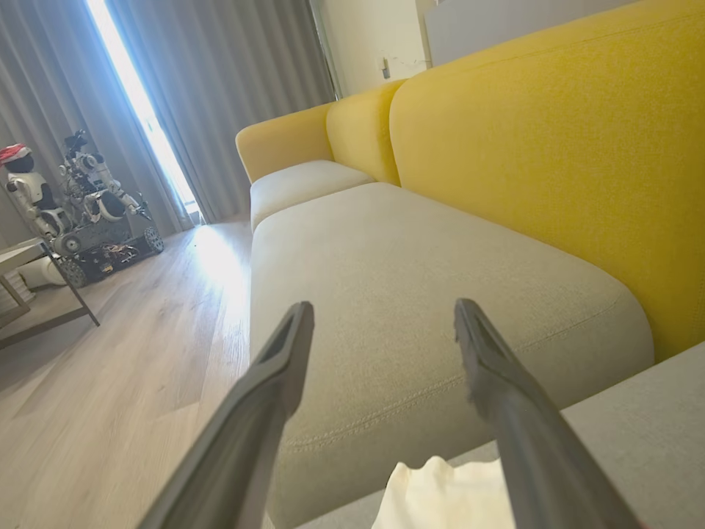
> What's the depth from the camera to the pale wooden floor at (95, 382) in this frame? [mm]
1322
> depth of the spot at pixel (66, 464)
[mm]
960
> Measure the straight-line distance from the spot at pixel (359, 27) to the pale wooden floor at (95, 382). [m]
2.20
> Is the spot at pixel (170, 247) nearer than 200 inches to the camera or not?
yes
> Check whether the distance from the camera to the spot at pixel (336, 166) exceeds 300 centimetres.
no
